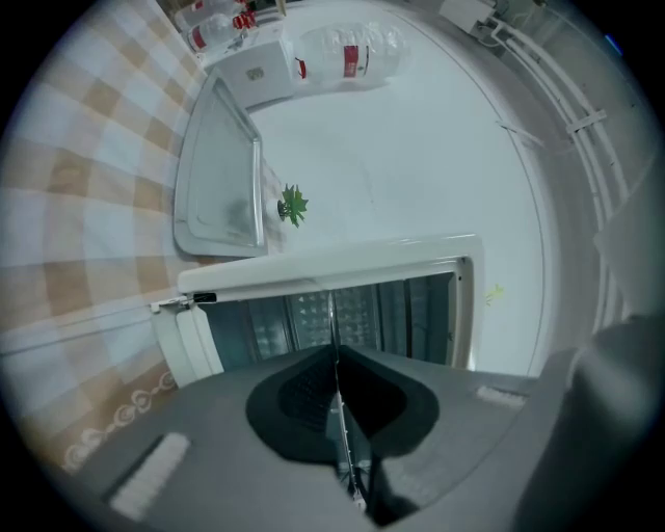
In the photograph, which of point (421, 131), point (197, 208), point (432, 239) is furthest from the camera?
point (421, 131)

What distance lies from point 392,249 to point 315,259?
0.05 m

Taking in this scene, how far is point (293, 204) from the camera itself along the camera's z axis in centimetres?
34.3

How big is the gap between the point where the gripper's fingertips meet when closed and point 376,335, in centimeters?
27.5

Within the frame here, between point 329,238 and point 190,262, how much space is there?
1.325ft

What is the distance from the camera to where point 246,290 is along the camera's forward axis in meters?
0.10

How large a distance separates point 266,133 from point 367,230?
574mm

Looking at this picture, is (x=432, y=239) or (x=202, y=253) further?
(x=202, y=253)

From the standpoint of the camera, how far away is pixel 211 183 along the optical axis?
0.547ft

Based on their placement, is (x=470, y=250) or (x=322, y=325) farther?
(x=322, y=325)

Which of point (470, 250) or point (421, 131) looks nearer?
point (470, 250)

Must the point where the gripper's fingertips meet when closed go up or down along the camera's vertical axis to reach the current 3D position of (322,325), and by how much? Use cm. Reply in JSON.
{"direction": "down", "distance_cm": 8.2}

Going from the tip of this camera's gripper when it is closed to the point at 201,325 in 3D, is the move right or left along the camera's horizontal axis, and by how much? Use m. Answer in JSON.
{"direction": "left", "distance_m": 0.122}

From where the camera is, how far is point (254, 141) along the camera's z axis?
28.3 centimetres

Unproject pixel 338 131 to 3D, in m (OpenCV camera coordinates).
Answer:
(0.019, -0.527, 0.495)

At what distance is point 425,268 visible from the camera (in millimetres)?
97

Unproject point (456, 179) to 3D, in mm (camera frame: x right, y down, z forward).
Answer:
(502, -359, 490)

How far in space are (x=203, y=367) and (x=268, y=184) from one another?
435 mm

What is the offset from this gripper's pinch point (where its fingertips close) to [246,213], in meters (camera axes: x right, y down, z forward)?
(-0.170, -0.154, 0.153)

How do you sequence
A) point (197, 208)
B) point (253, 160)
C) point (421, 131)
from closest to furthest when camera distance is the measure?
point (197, 208)
point (253, 160)
point (421, 131)

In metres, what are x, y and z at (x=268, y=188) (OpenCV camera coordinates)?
(-0.178, -0.217, 0.387)

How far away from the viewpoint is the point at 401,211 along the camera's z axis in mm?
497

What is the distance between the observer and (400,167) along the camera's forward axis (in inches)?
19.46

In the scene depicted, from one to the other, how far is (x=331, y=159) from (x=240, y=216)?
42.2cm

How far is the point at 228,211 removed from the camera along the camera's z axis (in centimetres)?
20.7

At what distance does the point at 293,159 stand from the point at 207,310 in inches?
22.80

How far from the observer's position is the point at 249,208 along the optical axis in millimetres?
276
